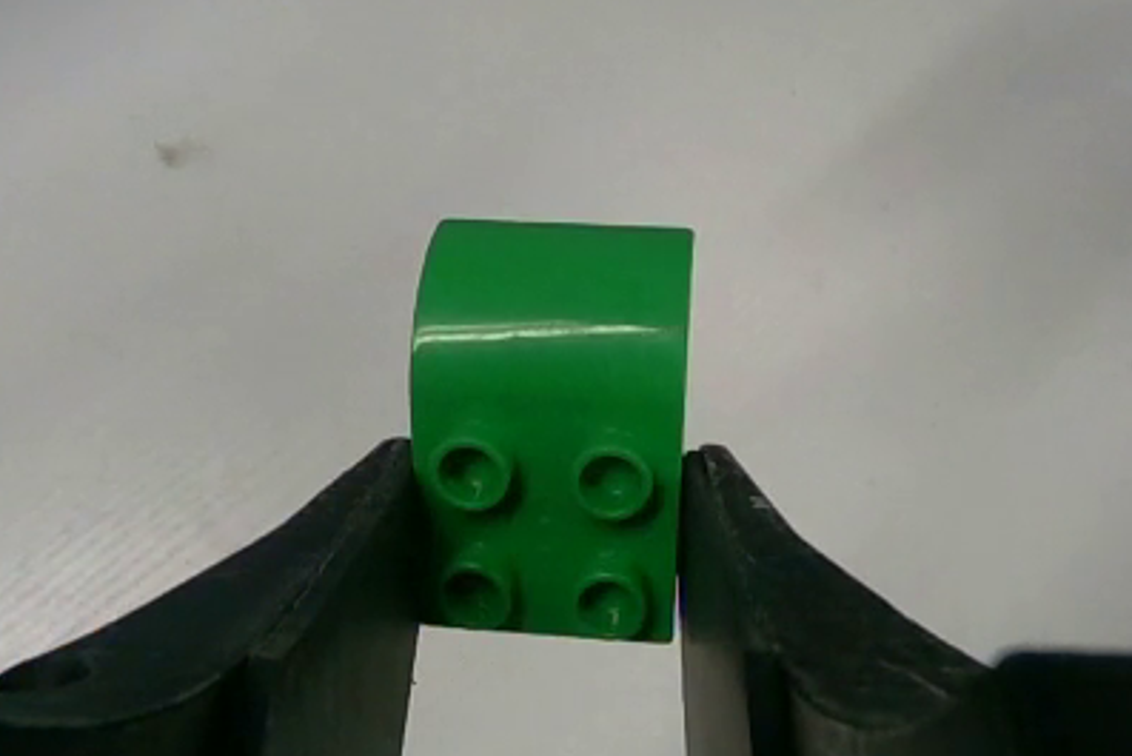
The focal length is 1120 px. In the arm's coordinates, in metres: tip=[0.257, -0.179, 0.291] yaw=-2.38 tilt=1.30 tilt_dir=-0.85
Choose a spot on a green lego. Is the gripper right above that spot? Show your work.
Green lego: at (548, 326)
Where the gripper would land: (543, 469)
Error right in the image ≈ -0.003 m
Error up in the image ≈ 0.007 m
Image right, in the arm's axes = (cos(yaw), sin(yaw)) = (cos(-2.38), sin(-2.38)) = (-0.724, -0.690)
Image up, in the arm's axes = (-sin(yaw), cos(yaw)) = (0.690, -0.724)
Move = error right × image right + error up × image up = -0.003 × (-0.724, -0.690) + 0.007 × (0.690, -0.724) = (0.007, -0.003) m
Target = tip + move = (0.257, -0.179) + (0.007, -0.003) = (0.264, -0.182) m
Distance to move = √(0.007² + (-0.003)²) = 0.008 m
Lined up (within 0.02 m)? 0.008 < 0.02, so yes
